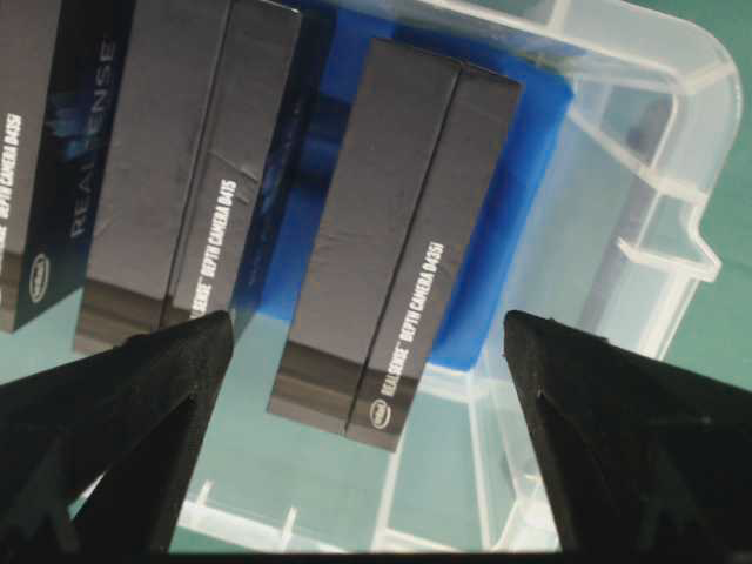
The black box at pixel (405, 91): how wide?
1.2 inches

